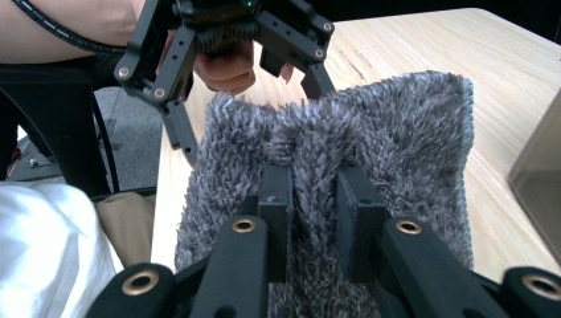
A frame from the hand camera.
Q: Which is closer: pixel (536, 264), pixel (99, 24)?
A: pixel (536, 264)
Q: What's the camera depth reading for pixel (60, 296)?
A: 242 mm
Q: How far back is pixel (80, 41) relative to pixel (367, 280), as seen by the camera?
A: 195 mm
